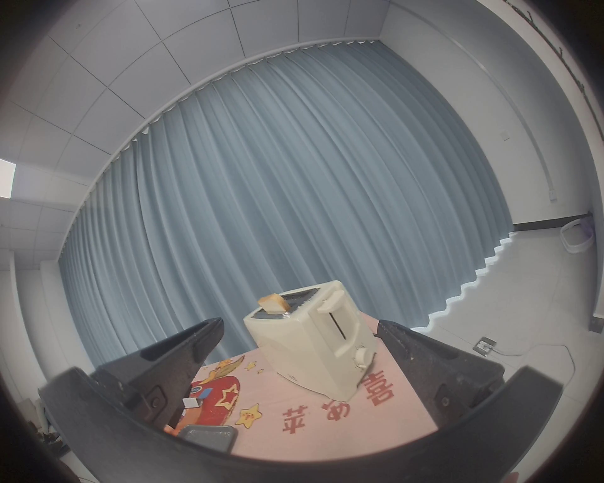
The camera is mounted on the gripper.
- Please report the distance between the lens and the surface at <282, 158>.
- Looks like 103.8cm.
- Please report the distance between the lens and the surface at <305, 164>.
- Looks like 104.0cm.
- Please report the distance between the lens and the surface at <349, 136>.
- Looks like 104.7cm.
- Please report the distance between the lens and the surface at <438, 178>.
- Looks like 102.2cm.
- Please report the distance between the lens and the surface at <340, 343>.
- Looks like 21.5cm.
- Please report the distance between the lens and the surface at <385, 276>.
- Looks like 100.8cm.
